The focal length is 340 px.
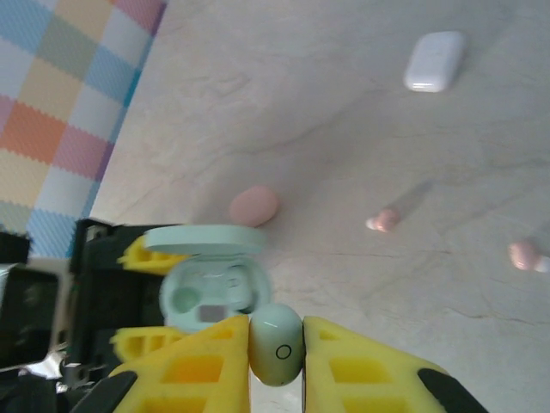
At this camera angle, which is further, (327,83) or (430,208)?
(327,83)

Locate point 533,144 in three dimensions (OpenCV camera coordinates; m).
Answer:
(0.212, -0.051, 0.270)

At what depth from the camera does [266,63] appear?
48.1cm

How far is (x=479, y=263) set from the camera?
0.269 meters

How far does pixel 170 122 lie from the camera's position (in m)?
0.580

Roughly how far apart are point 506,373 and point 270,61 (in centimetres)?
43.7

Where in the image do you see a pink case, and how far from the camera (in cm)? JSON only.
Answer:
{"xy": [253, 206], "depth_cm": 38.9}

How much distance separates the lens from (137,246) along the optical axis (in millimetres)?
192

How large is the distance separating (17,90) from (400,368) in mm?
741

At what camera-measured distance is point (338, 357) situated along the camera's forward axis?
0.228 ft

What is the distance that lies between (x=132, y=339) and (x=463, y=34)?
0.384 metres

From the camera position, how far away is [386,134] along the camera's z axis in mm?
345

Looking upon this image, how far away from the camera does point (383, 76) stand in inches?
14.39

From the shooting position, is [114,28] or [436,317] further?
[114,28]

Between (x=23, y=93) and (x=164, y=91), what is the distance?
245 mm

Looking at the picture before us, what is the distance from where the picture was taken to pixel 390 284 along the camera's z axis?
30.4 cm

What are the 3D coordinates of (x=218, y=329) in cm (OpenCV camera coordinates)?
(-1.3, 3.0, 8.2)

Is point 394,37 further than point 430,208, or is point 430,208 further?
point 394,37
